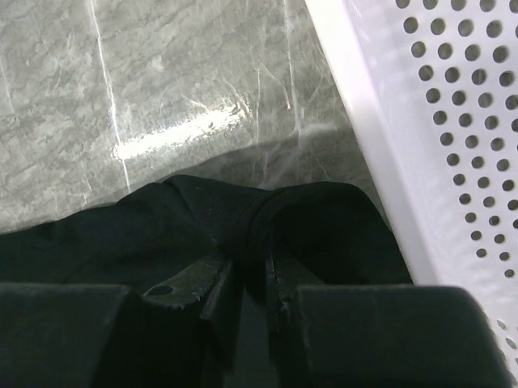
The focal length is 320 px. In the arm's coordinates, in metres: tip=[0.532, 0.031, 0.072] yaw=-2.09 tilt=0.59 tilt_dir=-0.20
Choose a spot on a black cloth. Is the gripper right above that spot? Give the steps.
Black cloth: pixel (135, 242)
Spot straight below the gripper: (275, 196)
Error right in the picture ~ -0.092 m
Error up in the picture ~ -0.034 m
Picture right, in the arm's axes = (cos(yaw), sin(yaw)) = (cos(-2.09), sin(-2.09)) = (-0.496, -0.868)
Picture up, in the arm's axes = (-sin(yaw), cos(yaw)) = (0.868, -0.496)
Move = error right * picture right + error up * picture up = -0.092 * (-0.496, -0.868) + (-0.034) * (0.868, -0.496) = (0.016, 0.097) m
Target = tip + move = (0.532, 0.031) + (0.016, 0.097) = (0.548, 0.128) m
Distance to move = sqrt(0.016**2 + 0.097**2) = 0.098 m
Lined up (within 0.02 m)? 0.098 >= 0.02, so no
